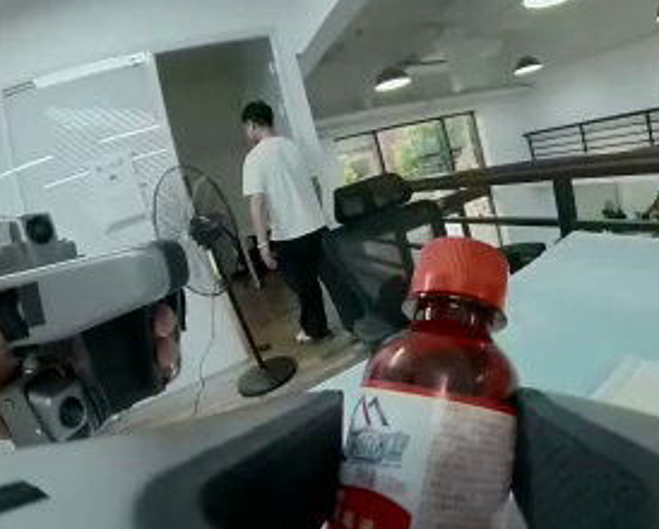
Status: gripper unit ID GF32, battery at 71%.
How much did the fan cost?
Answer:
Can't tell from the photo.
What's the depth of the bottle near [424, 467] in this frame?
Answer:
0.09 metres.
How far would I have to move to get from point [256, 171] to the bottle near [424, 467] in a straight line?
Answer:
2.71 metres.
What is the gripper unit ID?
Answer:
The gripper unit ID is GF32.
Which is further off, point [431, 489] or point [157, 20]?
Answer:
Point [157, 20].
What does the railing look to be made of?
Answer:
Probably metal and wood.
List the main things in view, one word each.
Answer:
Bottle, gripper, person, fan, chair, table, railing, door, lamps, windows
